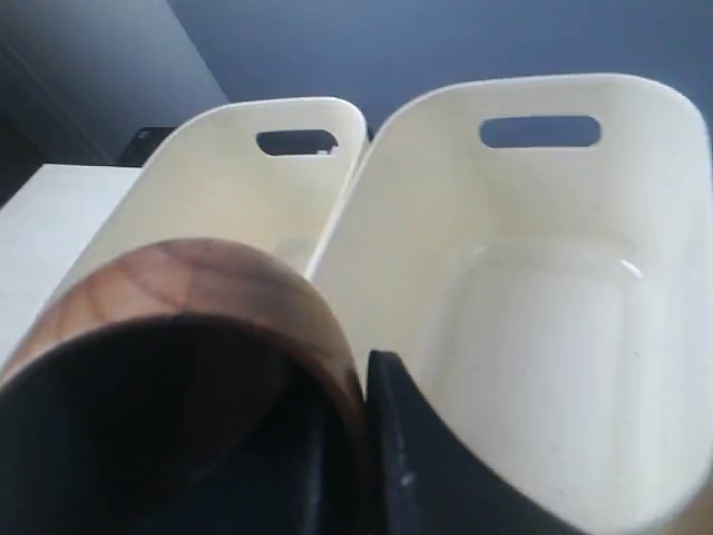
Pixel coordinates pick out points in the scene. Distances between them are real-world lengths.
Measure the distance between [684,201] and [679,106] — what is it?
0.049 meters

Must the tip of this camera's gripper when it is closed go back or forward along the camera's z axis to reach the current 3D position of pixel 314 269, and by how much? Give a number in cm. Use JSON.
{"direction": "forward", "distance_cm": 16.8}

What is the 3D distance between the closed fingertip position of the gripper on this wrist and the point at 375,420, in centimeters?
3.1

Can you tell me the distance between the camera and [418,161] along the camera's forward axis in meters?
0.370

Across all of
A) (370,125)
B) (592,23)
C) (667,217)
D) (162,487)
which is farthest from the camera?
(370,125)

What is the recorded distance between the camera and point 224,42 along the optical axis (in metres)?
0.944

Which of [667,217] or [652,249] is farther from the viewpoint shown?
[652,249]

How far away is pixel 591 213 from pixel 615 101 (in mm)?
91

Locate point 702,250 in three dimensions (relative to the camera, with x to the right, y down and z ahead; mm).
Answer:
(150, 2, 239)

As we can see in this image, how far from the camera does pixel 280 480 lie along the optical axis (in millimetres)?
70

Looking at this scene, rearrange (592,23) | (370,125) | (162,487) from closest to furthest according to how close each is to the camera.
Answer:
(162,487)
(592,23)
(370,125)

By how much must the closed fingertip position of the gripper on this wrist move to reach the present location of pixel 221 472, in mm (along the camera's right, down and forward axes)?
(-17, -2, -47)

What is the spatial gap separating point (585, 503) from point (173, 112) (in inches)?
45.85

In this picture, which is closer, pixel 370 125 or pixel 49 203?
pixel 49 203

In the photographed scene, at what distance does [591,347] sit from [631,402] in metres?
0.042

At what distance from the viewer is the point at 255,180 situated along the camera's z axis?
0.477 m

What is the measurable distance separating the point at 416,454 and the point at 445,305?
1.123 ft

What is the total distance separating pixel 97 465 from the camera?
0.123 metres

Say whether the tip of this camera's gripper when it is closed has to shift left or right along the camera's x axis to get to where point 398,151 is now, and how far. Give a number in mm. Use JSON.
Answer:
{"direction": "right", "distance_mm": 29}

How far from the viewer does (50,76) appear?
133.8 centimetres

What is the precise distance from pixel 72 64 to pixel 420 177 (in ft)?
3.840

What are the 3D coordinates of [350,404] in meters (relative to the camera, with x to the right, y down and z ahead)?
(-0.001, 0.027, 0.093)

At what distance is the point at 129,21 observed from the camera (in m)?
1.061

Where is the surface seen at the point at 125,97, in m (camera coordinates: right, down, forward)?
(-0.529, -0.339, 1.276)

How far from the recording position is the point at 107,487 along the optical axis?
0.124 metres

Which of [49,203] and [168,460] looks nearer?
[168,460]

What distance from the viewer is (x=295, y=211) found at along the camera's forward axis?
0.499m
